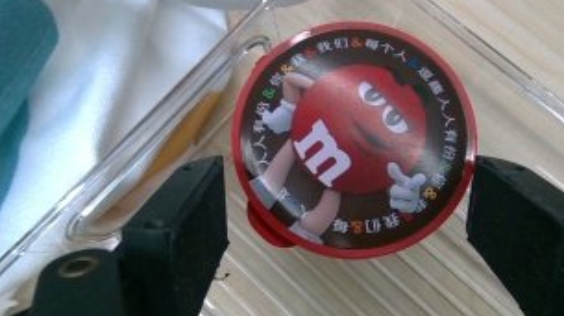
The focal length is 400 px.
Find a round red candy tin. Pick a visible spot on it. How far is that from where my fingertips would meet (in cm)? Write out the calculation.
Where the fingertips would meet: at (345, 180), depth: about 11.2 cm
Round red candy tin: at (354, 121), depth: about 8.5 cm
Ahead = object depth - fingertip depth = 8.5 - 11.2 = -2.7 cm
Right of the fingertips: about 0.0 cm
Down from the fingertips: about -1.4 cm
Straight-line distance = sqrt(ahead^2 + right^2 + down^2) = sqrt((-2.7)^2 + 0.0^2 + (-1.4)^2) = 3.0 cm
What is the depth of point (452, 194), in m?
0.08
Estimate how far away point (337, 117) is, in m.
0.09
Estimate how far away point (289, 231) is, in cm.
8.3
